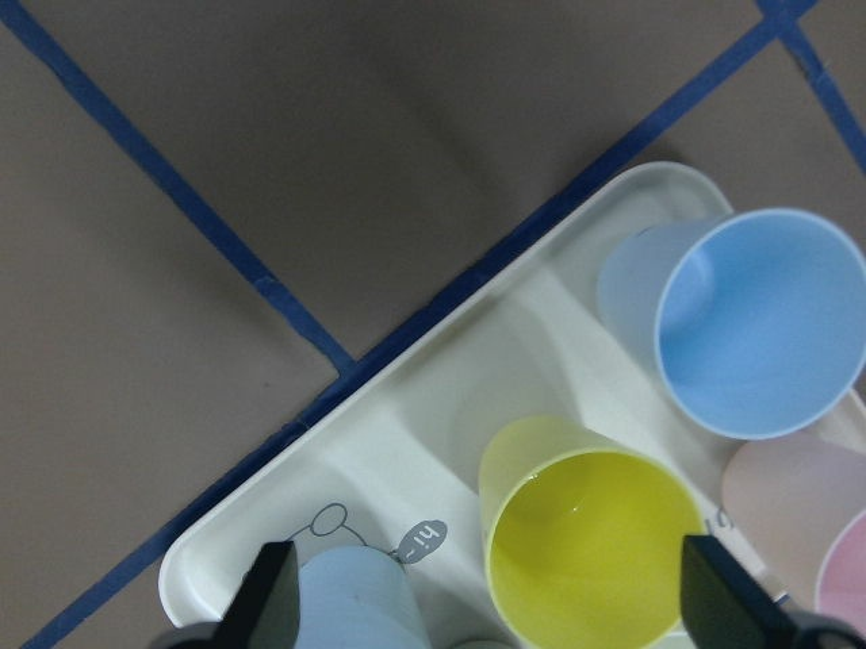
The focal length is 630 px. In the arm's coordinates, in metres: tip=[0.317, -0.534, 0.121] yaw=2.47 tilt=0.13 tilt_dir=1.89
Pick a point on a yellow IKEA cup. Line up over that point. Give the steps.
Yellow IKEA cup: at (587, 521)
Spot straight below the gripper: (435, 406)
Gap right in the picture ≈ 0.063 m
Gap up in the picture ≈ -0.049 m
Picture right, in the arm's axes = (cos(yaw), sin(yaw)) = (cos(2.47), sin(2.47)) = (-0.783, 0.622)
Picture up, in the arm's axes = (-sin(yaw), cos(yaw)) = (-0.622, -0.783)
Move = gap right × picture right + gap up × picture up = 0.063 × (-0.783, 0.622) + (-0.049) × (-0.622, -0.783) = (-0.019, 0.078) m
Target = tip + move = (0.317, -0.534) + (-0.019, 0.078) = (0.298, -0.456) m
Distance to move = √((-0.019)² + 0.078²) = 0.080 m
Lined up to begin with (within 0.02 m)? 0.080 ≥ 0.02, so no
